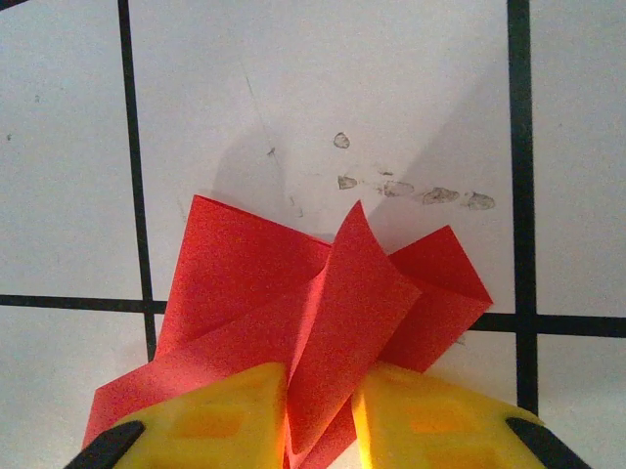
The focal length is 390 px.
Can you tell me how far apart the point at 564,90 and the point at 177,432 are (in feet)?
0.31

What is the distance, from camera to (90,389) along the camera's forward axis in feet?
0.42

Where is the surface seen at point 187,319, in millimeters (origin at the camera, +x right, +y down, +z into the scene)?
(-34, 22, 105)

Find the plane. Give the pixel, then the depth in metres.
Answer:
[342, 293], 0.080 metres

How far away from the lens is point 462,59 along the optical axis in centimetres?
7.9

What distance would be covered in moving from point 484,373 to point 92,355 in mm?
117

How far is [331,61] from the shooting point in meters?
0.09

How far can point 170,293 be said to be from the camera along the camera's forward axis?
0.11m

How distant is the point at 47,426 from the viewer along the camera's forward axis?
136 mm

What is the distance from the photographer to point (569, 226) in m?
0.07

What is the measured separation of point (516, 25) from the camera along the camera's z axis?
0.07 meters

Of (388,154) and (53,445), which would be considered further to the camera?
(53,445)

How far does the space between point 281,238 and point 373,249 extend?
0.089ft

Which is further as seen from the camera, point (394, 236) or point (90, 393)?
point (90, 393)

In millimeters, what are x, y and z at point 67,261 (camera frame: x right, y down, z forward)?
(-80, 7, 126)

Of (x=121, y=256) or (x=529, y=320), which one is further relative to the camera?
(x=121, y=256)

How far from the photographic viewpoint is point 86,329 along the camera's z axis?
125 millimetres

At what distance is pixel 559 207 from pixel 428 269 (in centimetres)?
2.8
